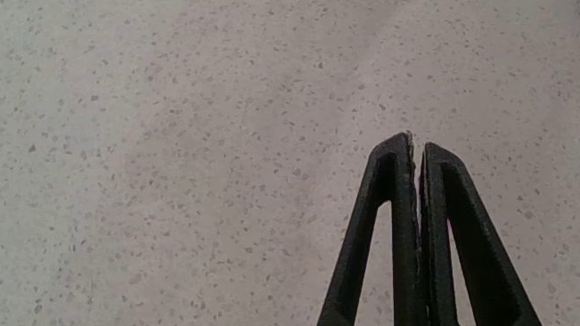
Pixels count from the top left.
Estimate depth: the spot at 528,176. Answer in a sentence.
The spot at 528,176 is at a depth of 309 mm.
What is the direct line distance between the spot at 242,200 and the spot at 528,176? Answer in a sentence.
The spot at 242,200 and the spot at 528,176 are 157 mm apart.
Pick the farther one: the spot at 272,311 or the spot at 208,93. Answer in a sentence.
Of the pair the spot at 272,311 and the spot at 208,93, the one farther out is the spot at 208,93.
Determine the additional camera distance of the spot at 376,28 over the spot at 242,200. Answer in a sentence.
The spot at 376,28 is farther from the camera than the spot at 242,200 by 59 mm.
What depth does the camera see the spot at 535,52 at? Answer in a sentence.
From the viewpoint of this photo, the spot at 535,52 is 355 mm away.
